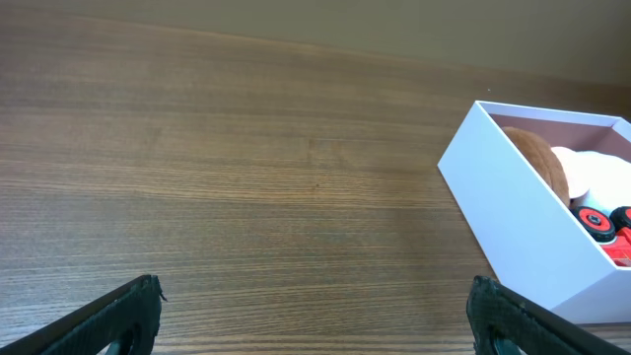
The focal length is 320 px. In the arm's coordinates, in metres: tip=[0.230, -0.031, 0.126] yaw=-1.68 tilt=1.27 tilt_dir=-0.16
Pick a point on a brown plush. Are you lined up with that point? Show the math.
Brown plush: pixel (528, 142)
Where the gripper would land if lowered straight down: below the image
Offset right in the image ~ 0.208 m
Offset up in the image ~ 0.190 m
Image right, in the arm's axes = (cos(yaw), sin(yaw)) = (cos(-1.68), sin(-1.68)) = (-0.109, -0.994)
Image up, in the arm's axes = (-sin(yaw), cos(yaw)) = (0.994, -0.109)
Move = offset right * image right + offset up * image up = 0.208 * (-0.109, -0.994) + 0.190 * (0.994, -0.109) = (0.166, -0.227) m
New position = tip + move = (0.230, -0.031) + (0.166, -0.227) = (0.396, -0.258) m
Length of the move = sqrt(0.166**2 + (-0.227)**2) = 0.281 m
Lined up (within 0.02 m)? 0.281 >= 0.02, so no
